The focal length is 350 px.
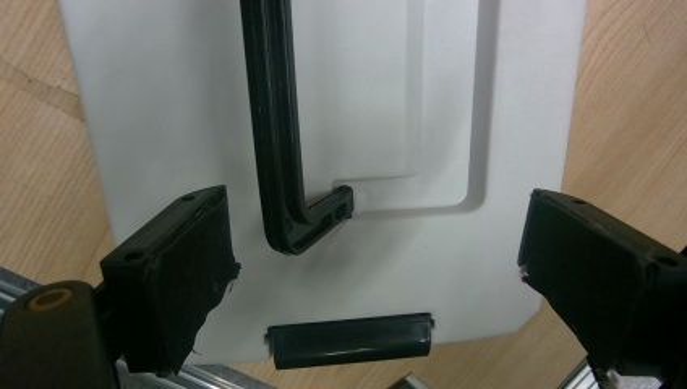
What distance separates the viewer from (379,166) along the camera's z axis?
0.453ft

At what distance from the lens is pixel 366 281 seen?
0.490 feet

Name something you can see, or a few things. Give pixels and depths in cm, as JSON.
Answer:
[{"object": "black latch", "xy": [352, 341], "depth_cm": 15.2}, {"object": "black handle", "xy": [279, 146], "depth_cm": 9.1}]

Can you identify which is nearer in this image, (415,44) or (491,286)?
(415,44)

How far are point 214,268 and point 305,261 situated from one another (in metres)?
0.060

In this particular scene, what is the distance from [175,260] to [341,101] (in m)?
0.083

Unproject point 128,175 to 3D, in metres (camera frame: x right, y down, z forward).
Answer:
(-0.080, -0.007, 0.129)

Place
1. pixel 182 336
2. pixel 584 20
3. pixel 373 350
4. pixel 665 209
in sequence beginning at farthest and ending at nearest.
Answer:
1. pixel 665 209
2. pixel 373 350
3. pixel 584 20
4. pixel 182 336

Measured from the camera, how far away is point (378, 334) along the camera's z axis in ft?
0.500

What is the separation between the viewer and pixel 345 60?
0.415ft

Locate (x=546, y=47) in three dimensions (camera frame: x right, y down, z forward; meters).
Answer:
(0.075, -0.054, 0.128)

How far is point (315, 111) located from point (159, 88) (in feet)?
0.180

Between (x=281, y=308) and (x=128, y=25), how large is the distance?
0.120 meters

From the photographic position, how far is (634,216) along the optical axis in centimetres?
17.4

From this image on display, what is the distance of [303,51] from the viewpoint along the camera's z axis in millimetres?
125

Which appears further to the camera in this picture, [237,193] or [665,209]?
[665,209]

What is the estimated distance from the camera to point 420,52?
0.128 metres

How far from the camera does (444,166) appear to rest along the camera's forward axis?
14.1cm
